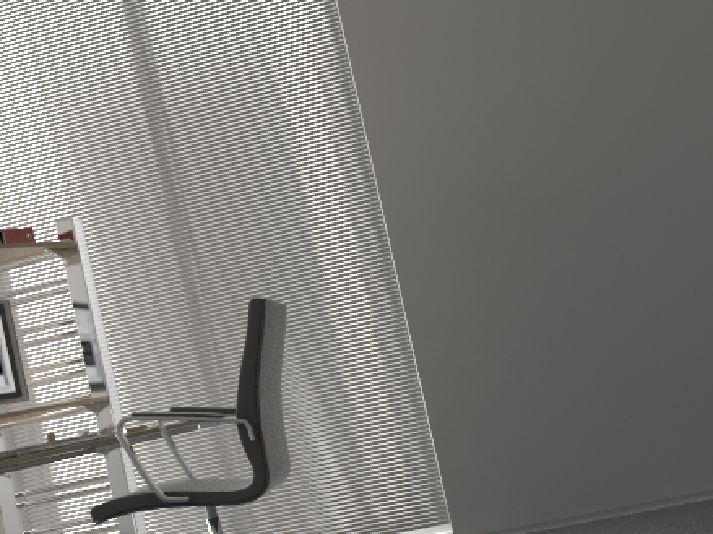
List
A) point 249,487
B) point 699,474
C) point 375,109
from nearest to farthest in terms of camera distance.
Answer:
point 249,487, point 699,474, point 375,109

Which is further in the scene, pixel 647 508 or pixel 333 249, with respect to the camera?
pixel 333 249

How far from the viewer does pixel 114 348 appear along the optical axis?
21.1 feet

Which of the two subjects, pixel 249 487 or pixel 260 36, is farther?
pixel 260 36

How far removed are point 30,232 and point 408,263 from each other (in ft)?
5.00

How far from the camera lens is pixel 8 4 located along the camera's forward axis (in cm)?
662

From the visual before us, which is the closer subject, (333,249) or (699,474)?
(699,474)

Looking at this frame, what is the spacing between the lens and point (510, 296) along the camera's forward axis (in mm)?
5801

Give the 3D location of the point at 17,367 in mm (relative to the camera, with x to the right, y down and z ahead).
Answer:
(-1226, 367, 5325)

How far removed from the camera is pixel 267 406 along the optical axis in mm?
4498

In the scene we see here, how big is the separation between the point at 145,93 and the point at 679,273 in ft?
8.08

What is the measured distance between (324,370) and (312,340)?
0.46ft

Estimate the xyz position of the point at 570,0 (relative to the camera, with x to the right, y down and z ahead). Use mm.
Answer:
(859, -1066, 5741)

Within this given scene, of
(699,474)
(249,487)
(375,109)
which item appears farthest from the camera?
(375,109)

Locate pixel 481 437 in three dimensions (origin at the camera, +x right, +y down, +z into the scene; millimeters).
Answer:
(510, 695, 5832)

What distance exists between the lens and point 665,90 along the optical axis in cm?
562

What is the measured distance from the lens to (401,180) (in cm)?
596

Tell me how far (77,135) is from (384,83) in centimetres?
146

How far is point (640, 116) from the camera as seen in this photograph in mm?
5647

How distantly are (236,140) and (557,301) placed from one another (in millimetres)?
1576

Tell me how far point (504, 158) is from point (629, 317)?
32.3 inches

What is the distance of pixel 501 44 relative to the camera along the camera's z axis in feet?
19.1

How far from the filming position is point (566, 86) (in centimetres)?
574
